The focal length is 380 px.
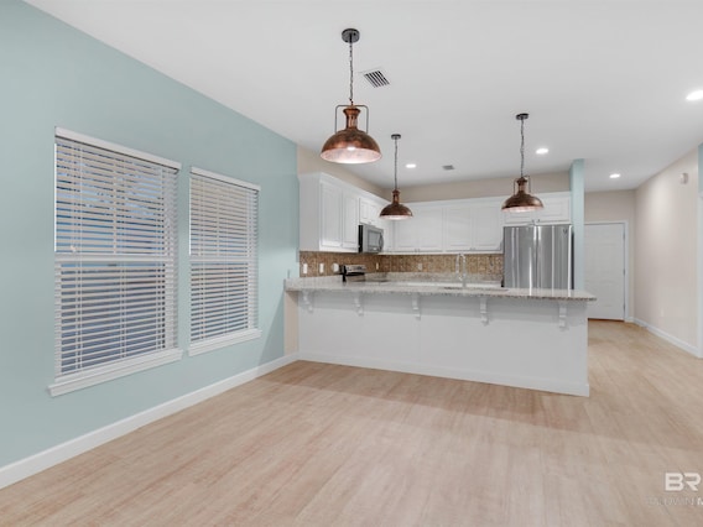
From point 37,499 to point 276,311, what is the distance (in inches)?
107

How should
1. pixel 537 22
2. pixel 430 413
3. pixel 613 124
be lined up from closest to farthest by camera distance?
1. pixel 537 22
2. pixel 430 413
3. pixel 613 124

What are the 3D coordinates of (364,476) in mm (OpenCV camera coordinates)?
(78, 1265, 2258)

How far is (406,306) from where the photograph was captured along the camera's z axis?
439 cm

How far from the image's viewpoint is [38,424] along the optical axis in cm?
232

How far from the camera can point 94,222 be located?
2.64 m

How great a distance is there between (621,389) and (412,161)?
381 cm

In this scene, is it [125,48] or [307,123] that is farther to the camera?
[307,123]

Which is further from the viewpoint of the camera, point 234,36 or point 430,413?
point 430,413

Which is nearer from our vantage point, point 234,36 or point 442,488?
point 442,488

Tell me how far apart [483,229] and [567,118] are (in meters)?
2.60

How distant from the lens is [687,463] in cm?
239

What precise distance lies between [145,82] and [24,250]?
1574mm

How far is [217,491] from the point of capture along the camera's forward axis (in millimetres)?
2121

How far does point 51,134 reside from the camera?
94.5 inches

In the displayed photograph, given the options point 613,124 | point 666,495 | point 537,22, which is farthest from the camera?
point 613,124

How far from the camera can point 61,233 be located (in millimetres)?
2460

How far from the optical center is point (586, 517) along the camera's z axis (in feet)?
6.15

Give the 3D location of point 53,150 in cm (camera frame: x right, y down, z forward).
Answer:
(-188, -72, 241)

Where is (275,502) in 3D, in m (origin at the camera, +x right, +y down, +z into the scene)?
(-0.40, 1.27, 2.02)

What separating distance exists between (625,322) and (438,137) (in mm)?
6203

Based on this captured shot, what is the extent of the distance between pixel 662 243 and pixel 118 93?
7.71 m

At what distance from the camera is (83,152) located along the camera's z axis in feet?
8.49
